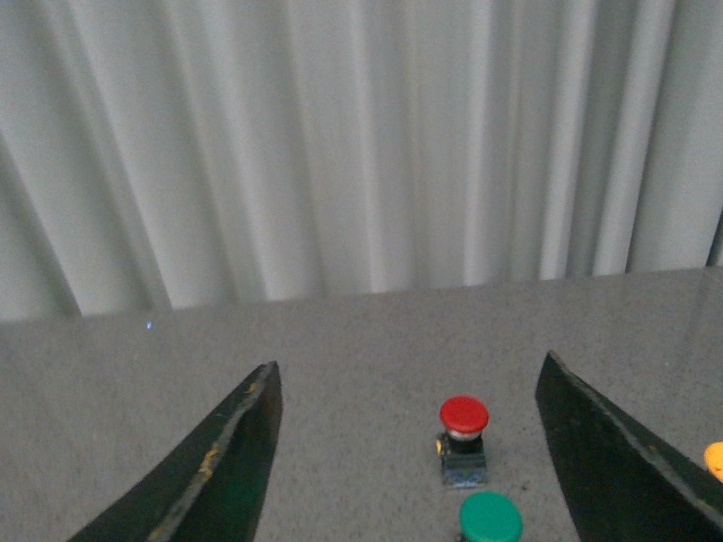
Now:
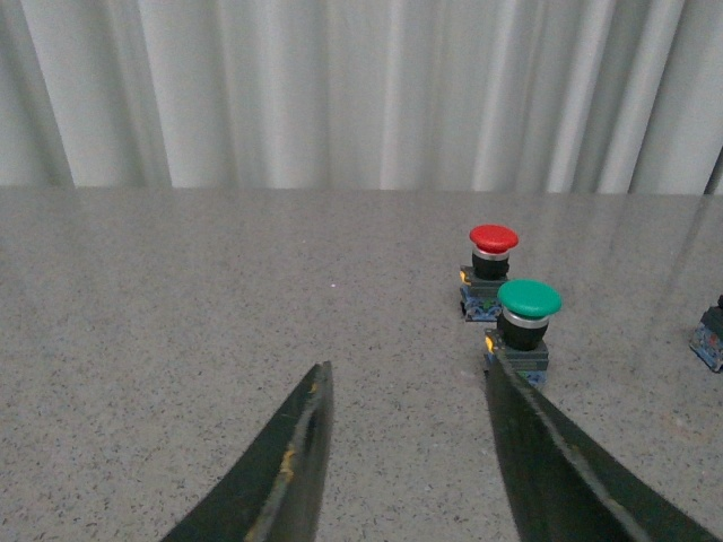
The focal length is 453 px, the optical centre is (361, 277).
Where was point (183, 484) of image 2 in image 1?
out of view
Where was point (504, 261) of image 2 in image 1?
[477, 438]
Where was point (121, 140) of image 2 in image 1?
[120, 268]
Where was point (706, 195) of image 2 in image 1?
[708, 269]
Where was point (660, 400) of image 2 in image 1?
out of view
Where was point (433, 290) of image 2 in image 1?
[416, 444]
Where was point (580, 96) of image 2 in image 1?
[562, 188]
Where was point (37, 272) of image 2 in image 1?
[42, 443]
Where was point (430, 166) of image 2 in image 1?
[420, 263]
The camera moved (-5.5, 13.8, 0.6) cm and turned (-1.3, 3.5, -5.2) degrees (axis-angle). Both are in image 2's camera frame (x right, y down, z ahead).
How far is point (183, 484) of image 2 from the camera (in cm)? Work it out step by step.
Match in image 1: out of view, so can't triangulate
Estimated depth ≈ 24.5 cm
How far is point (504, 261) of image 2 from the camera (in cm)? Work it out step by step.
Match in image 1: (477, 438)
Lens distortion: small
Without the rotation = (477, 438) rotated by (1.3, -3.5, 5.2) degrees = (433, 433)
Disparity in y = 433 - 261 = 172 px
Pixels from centre = 433 - 277 = 156 px
Depth = (focal length · move down - pixels from centre · move ahead) / disparity = (453 · 13.8 - 156 · 0.6) / 172 = (6251.4 - 93.6) / 172 = 6157.8 / 172 = 35.8 cm
